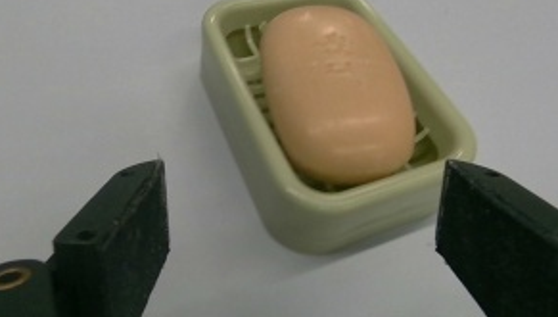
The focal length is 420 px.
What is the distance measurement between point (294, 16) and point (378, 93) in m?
0.053

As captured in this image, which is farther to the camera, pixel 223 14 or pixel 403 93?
pixel 223 14

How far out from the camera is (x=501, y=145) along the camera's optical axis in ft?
0.676

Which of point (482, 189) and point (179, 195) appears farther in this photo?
point (179, 195)

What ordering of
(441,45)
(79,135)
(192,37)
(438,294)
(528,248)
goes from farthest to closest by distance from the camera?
(441,45), (192,37), (79,135), (438,294), (528,248)

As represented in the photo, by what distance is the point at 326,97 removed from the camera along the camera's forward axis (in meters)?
0.157

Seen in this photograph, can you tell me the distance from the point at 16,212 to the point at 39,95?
0.205ft

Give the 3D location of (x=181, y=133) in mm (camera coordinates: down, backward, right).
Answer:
(-11, -187, -45)

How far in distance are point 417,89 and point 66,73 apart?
166 millimetres

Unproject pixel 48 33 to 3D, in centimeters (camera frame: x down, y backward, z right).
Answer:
(-6.6, -21.4, -12.3)

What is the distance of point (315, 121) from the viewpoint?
15.3 cm

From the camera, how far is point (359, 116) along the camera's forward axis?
0.506ft

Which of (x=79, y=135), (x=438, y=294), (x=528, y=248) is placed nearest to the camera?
(x=528, y=248)

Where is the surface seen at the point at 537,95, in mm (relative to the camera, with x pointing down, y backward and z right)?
(-34, -230, 139)

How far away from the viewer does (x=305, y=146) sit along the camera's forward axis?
0.152 metres

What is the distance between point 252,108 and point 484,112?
129 mm

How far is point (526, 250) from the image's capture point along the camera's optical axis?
0.247 feet

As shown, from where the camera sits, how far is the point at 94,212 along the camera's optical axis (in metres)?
0.074

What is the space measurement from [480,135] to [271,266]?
0.410ft

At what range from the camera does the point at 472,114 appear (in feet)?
0.710

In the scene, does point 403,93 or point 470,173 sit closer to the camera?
point 470,173

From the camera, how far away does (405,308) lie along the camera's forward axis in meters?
0.154

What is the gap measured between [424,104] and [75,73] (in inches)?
6.47
